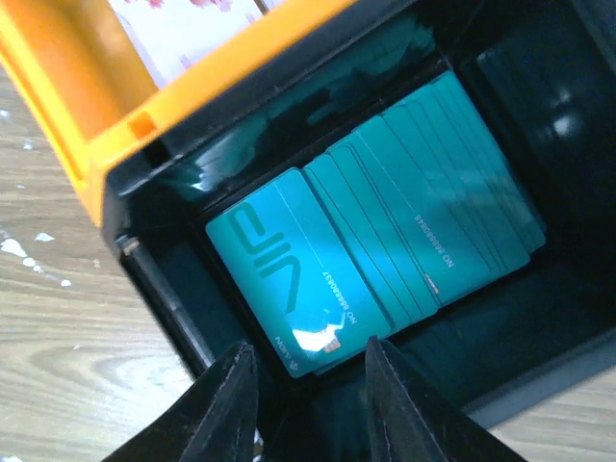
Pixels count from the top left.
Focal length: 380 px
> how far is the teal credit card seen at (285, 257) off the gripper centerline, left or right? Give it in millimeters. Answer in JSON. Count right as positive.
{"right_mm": -12}
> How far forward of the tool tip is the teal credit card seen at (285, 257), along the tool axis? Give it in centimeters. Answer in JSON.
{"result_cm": 7.8}
